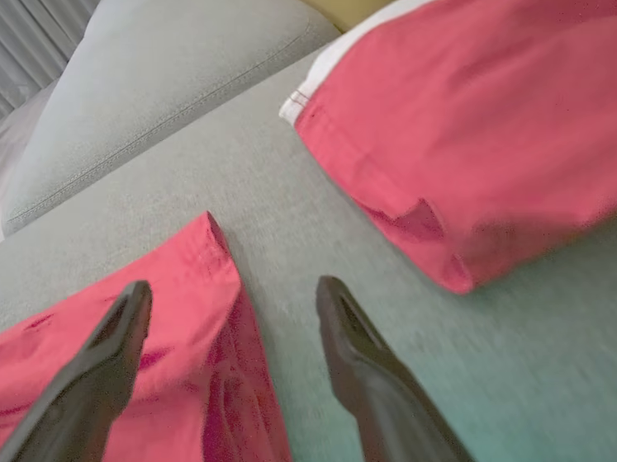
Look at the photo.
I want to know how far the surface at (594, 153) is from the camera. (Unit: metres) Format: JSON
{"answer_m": 0.133}
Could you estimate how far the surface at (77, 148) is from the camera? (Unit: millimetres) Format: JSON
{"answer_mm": 515}
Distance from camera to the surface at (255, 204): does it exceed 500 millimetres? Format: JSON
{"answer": false}
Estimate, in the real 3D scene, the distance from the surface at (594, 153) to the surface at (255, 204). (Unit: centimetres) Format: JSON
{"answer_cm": 13.5}
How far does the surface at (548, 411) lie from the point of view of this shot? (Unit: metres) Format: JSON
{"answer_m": 0.118}
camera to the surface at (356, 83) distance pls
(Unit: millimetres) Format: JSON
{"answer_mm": 204}
